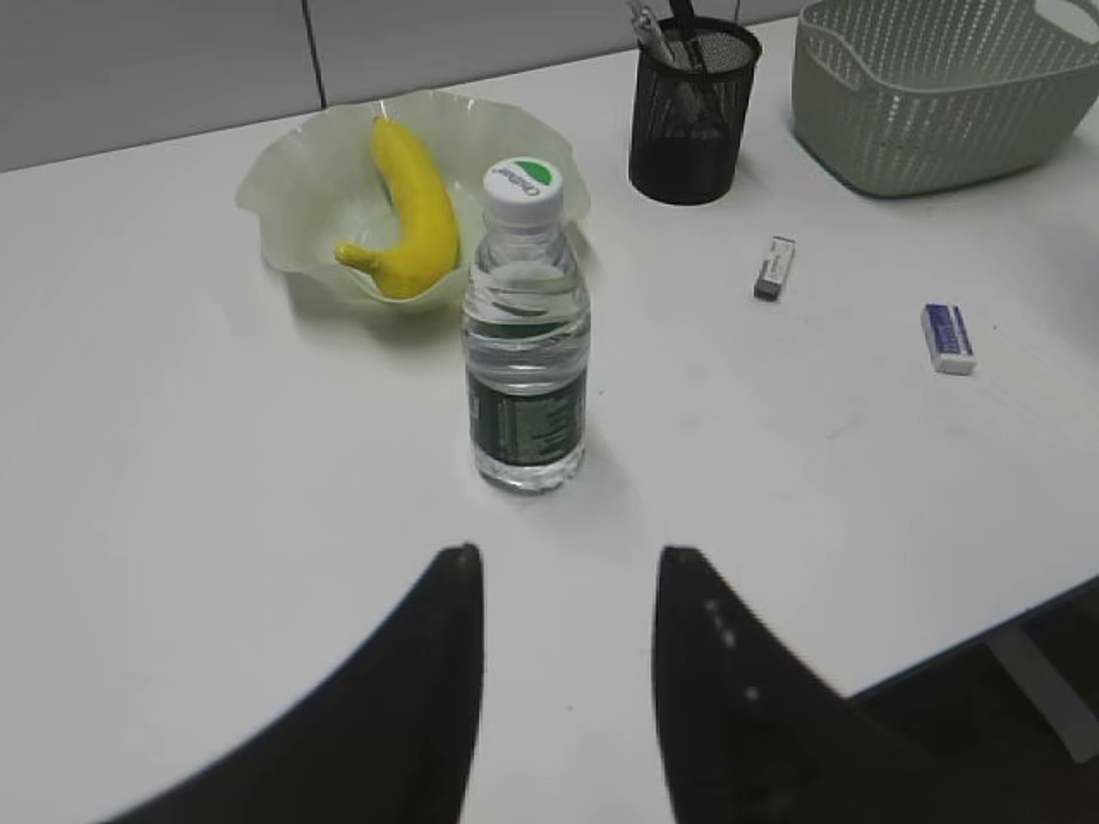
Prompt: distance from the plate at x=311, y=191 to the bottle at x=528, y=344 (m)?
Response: About 0.277 metres apart.

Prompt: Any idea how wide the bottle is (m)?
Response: Close to 0.054 metres.

